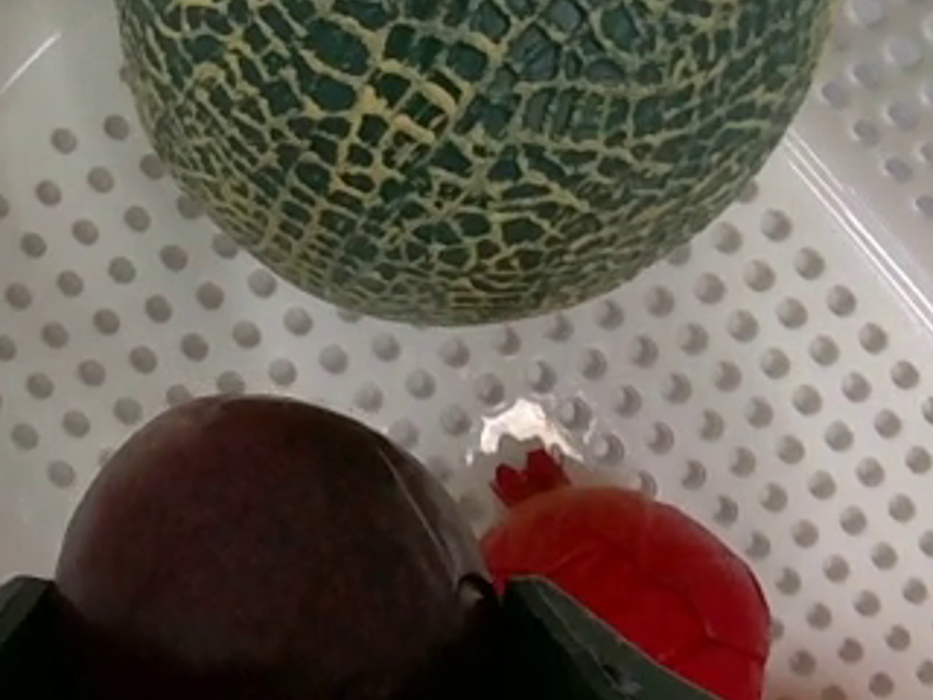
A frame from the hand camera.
With the camera turned upside down around its lens axis, which side of the melon located at [479, 10] would the red ball located at [642, 590] be on, left or right?
A. right
B. left
B.
Which sideways direction, left or right, would bring the gripper nearer to the red ball located at [642, 590] as the camera sees it?
A. left
B. right
B.
